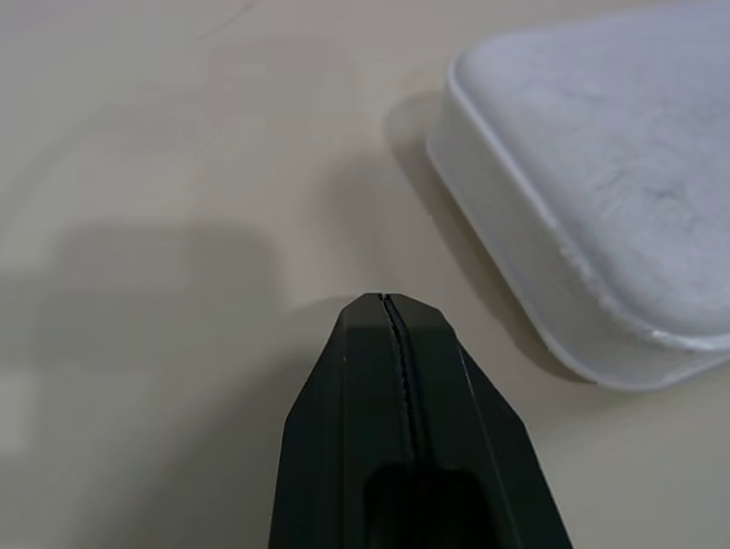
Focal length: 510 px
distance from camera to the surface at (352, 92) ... 14.5 centimeters
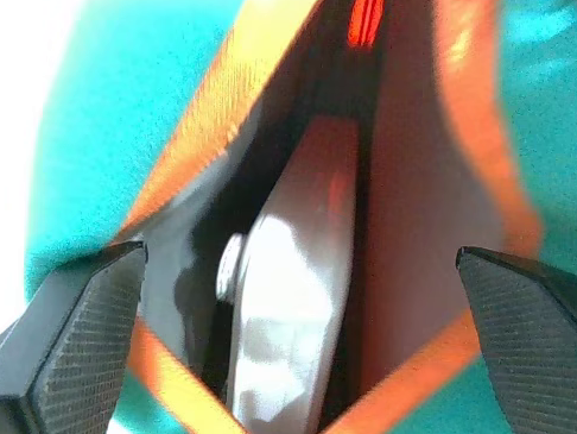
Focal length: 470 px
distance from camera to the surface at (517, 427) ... 8.3 centimeters
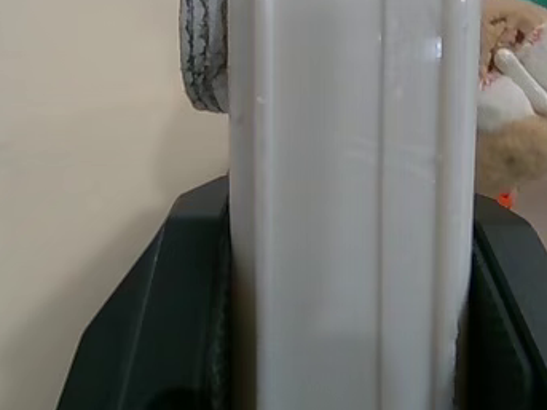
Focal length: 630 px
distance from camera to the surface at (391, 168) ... 6.5 centimeters
